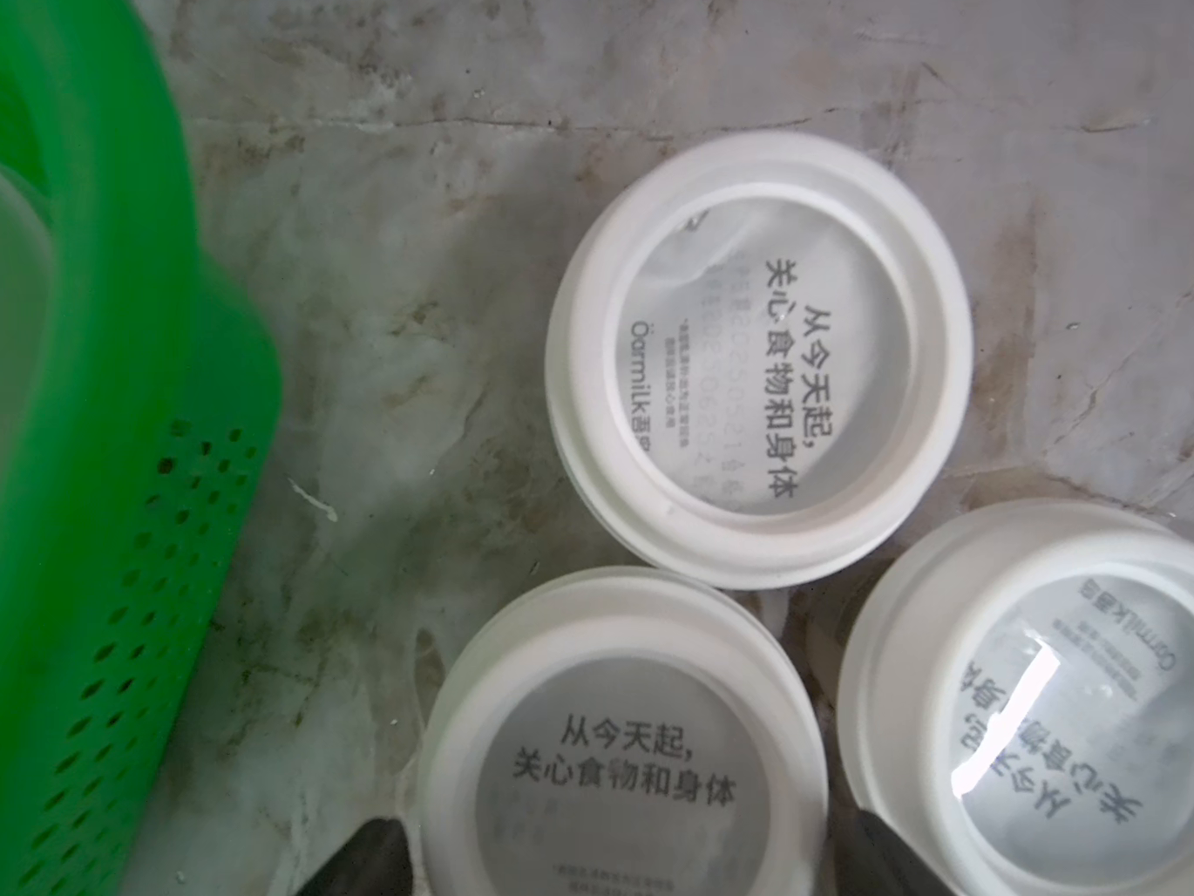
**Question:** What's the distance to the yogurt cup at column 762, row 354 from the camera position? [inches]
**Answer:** 4.0 in.

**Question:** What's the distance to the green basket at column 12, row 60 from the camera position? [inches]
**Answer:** 2.9 in.

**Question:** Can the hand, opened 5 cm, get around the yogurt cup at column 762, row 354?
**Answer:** No.

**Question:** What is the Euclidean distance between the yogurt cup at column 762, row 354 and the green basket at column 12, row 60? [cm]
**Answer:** 10.8 cm.

